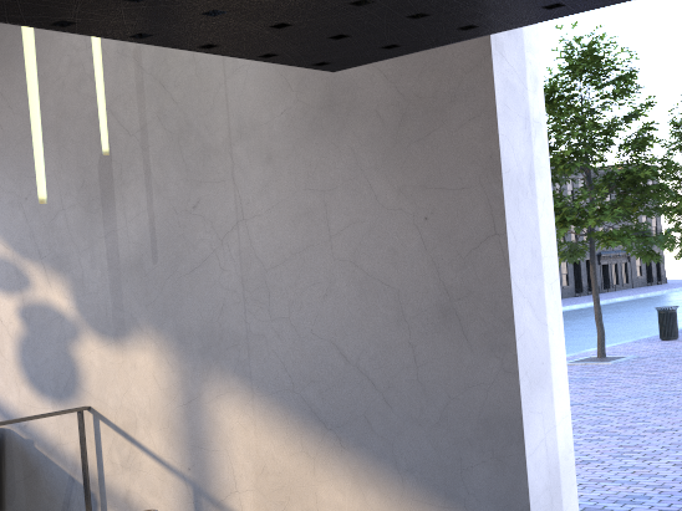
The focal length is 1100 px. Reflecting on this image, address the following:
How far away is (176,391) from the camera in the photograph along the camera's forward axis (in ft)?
21.1

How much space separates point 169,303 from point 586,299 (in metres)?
51.7

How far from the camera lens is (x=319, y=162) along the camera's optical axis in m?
5.76

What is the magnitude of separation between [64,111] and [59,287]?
1.13 m

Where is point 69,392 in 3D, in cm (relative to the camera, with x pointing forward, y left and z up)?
(701, 176, -89)

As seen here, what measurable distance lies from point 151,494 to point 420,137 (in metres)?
2.80

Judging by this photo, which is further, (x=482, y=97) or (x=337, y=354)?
(x=337, y=354)

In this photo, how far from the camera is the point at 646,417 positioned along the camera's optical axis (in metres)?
14.5

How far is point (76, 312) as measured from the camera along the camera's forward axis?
6940 millimetres

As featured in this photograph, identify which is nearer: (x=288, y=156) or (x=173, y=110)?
(x=288, y=156)

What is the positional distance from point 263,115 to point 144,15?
16.7 feet

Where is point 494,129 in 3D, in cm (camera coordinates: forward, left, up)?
(516, -70, 57)

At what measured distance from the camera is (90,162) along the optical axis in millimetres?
6806

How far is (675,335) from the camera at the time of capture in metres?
26.5

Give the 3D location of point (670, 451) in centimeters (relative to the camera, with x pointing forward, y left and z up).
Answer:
(1189, -344, -207)

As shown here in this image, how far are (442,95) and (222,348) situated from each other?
1.94 m

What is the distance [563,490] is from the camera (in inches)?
212

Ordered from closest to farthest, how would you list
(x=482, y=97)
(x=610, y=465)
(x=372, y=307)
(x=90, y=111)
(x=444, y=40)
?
(x=444, y=40) → (x=482, y=97) → (x=372, y=307) → (x=90, y=111) → (x=610, y=465)

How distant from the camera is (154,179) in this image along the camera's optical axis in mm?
6474

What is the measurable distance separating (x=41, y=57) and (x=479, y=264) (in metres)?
3.42

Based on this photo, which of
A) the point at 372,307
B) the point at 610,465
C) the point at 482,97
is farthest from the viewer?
the point at 610,465

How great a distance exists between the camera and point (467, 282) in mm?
5270
